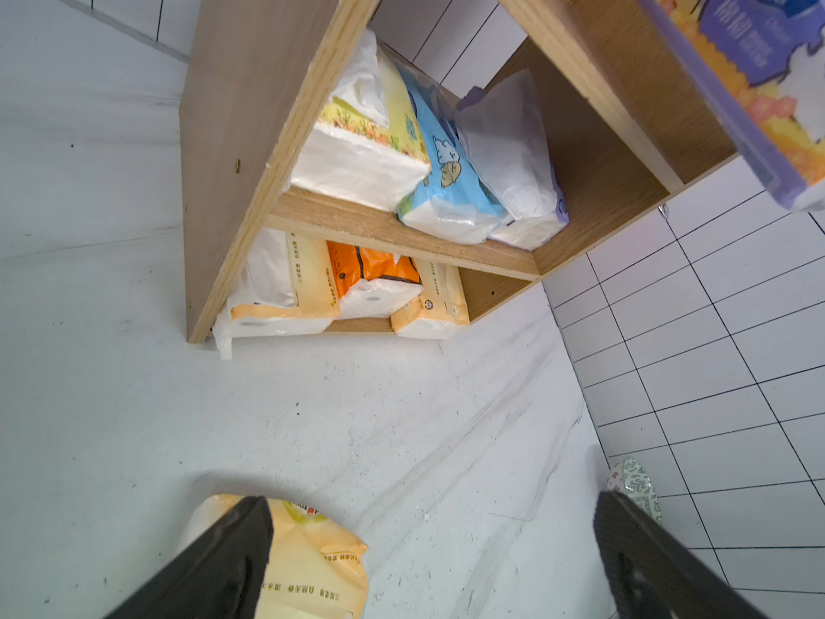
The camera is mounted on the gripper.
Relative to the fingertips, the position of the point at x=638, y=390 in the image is higher.
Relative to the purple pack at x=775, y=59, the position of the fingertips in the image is lower.
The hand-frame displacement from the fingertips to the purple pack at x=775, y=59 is 146 mm to the right, 110 mm up and 108 mm forward.
